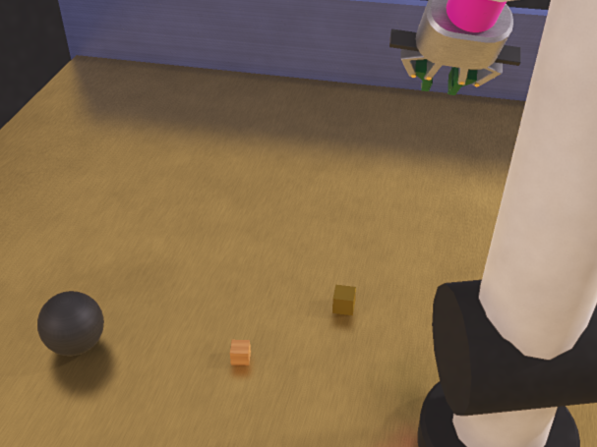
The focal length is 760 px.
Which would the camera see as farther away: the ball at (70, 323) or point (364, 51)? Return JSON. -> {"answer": "point (364, 51)"}
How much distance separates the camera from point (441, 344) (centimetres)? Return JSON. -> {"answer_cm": 63.2}
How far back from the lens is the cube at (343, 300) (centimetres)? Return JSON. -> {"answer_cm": 81.9}
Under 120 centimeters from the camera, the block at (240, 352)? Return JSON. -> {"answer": true}
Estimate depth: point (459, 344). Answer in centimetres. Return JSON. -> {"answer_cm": 57.7}
